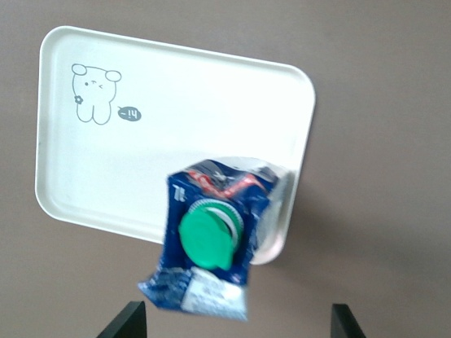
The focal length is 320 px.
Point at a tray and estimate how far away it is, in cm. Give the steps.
Position in the image: (133, 109)
Opposite edges: (148, 241), (182, 46)
Size in pixels = √((182 - 148)² + (241 - 46)²) = 198 px
True size ≈ 22.3 cm
Distance from the camera = focal length × true size / size in pixels = 320 × 22.3 / 198 = 36.0 cm
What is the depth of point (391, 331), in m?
0.369
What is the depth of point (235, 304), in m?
0.164
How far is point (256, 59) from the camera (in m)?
0.330
